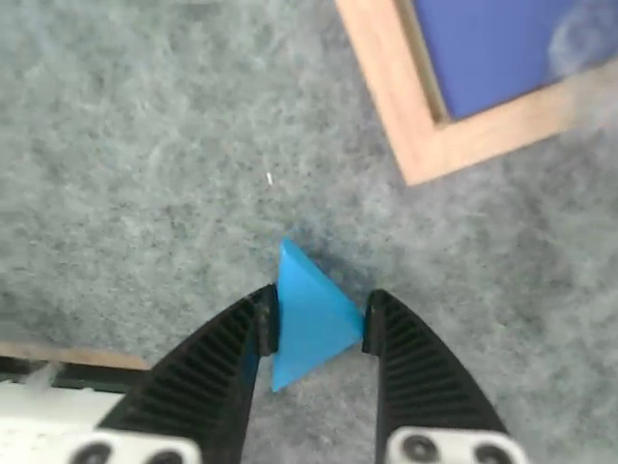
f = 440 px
Measured from the camera, the closer of the point at <90, 267> and the point at <581, 99> is the point at <581, 99>.
Relative to the camera, the light blue triangle at pixel <307, 320> sits at a depth of 111 mm.
Checking the point at <276, 390> against the point at <365, 193>, the one with less depth is the point at <365, 193>.
Of the point at <570, 360> and the point at <379, 339>, the camera is farther from the point at <570, 360>.
The direct distance between the light blue triangle at pixel <307, 320> and the point at <581, 99> works out to 76 mm.
Measured from the camera, the point at <178, 325> is 133 mm away.
The point at <90, 267> and the point at <379, 339> sit about 82 mm from each other.
